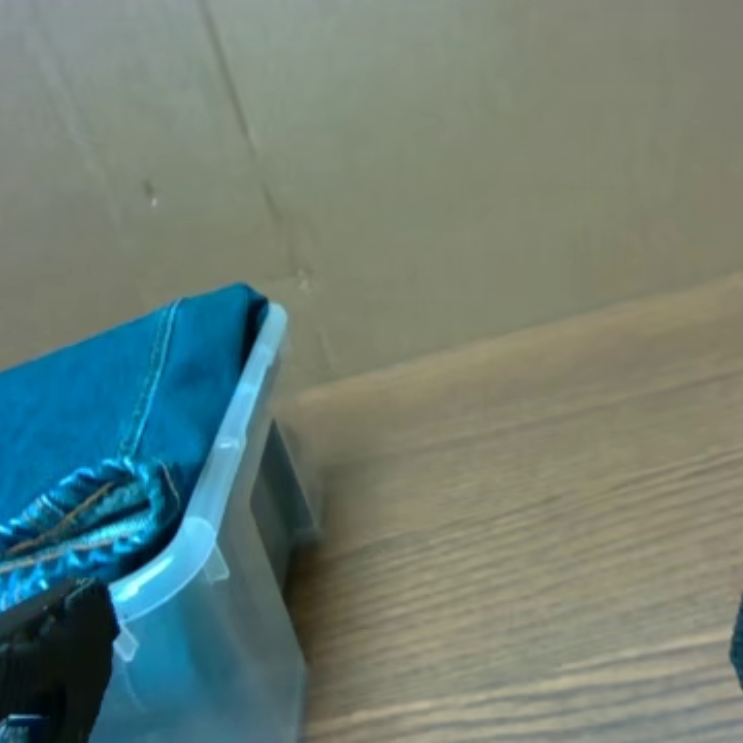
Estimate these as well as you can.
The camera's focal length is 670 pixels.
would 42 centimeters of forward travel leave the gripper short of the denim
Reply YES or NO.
NO
